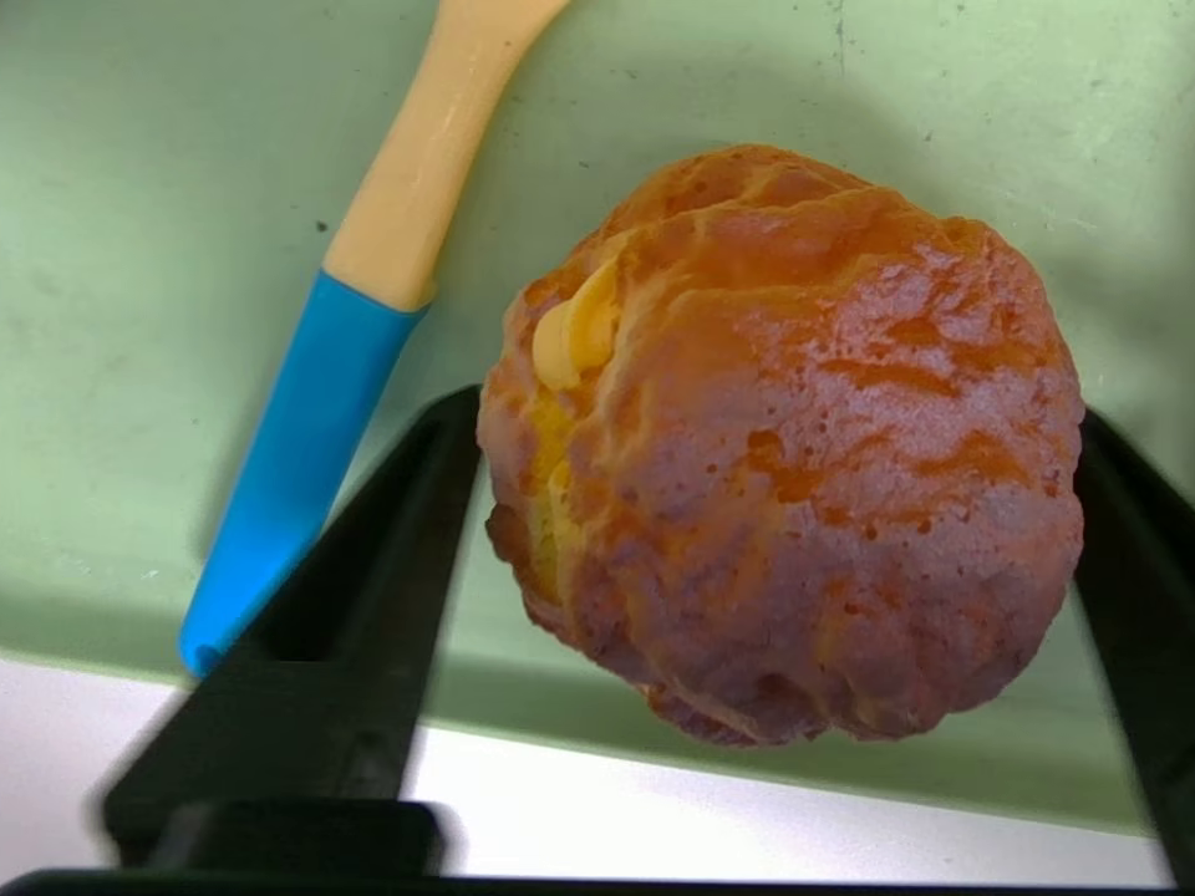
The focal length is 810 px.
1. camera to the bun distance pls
Roughly 6.6 cm
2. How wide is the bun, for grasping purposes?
Roughly 6.1 cm
